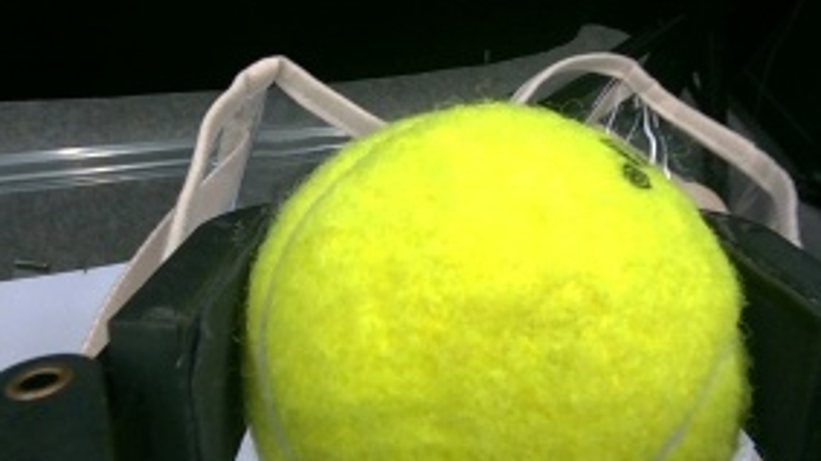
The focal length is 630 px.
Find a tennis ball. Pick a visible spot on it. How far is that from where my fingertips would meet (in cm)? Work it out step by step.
Where the fingertips would meet: at (475, 247), depth ≈ 11.2 cm
Tennis ball: at (497, 358), depth ≈ 6.5 cm
Forward = object depth - fingertip depth = 6.5 - 11.2 = -4.7 cm
Right of the fingertips ≈ -0.1 cm
Down from the fingertips ≈ 0.9 cm
Total distance = √(forward² + right² + down²) = √((-4.7)² + (-0.1)² + 0.9²) = 4.8 cm
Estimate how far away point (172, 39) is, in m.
1.137
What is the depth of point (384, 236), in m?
0.070
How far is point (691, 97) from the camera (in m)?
1.479
